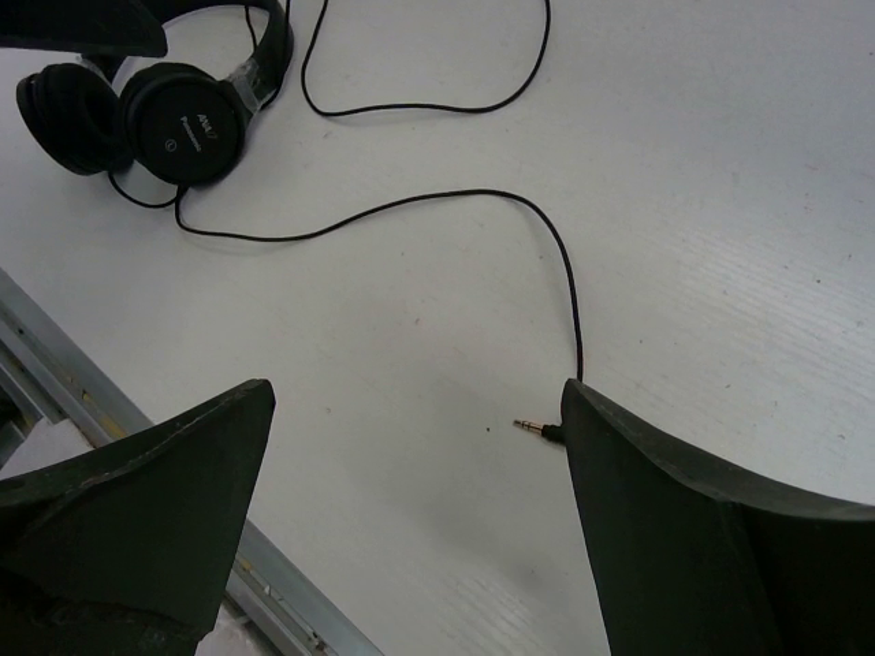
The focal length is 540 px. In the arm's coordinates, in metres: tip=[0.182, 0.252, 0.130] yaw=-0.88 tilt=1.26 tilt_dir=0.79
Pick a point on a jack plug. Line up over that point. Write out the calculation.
Jack plug: at (536, 429)
Spot straight below the gripper: (494, 454)
Offset right in the image ≈ 0.020 m
Offset up in the image ≈ 0.010 m
Image right, in the arm's axes = (cos(yaw), sin(yaw)) = (cos(-0.88), sin(-0.88)) = (0.637, -0.771)
Image up, in the arm's axes = (-sin(yaw), cos(yaw)) = (0.771, 0.637)
Move = offset right * image right + offset up * image up = 0.020 * (0.637, -0.771) + 0.010 * (0.771, 0.637) = (0.020, -0.009) m
Target = tip + move = (0.182, 0.252) + (0.020, -0.009) = (0.202, 0.243) m
Length of the move = sqrt(0.020^2 + (-0.009)^2) = 0.022 m
Lined up before the move (within 0.02 m)? 0.022 >= 0.02, so no
